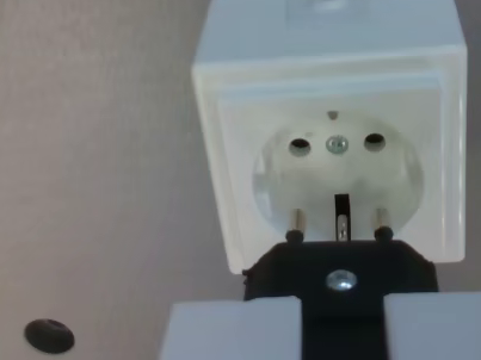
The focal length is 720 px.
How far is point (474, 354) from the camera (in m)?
0.101
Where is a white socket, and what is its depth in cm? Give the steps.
Pixel: (337, 62)
Endpoints: (203, 130), (464, 117)
Apparent size = √((464 − 203)² + (130 − 117)²) = 261 px
Real size ≈ 5.9 cm
Distance from the camera = focal length × real size ÷ apparent size = 720 × 5.9 ÷ 261 = 16.3 cm
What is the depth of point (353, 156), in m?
0.185
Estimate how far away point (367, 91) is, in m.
0.158
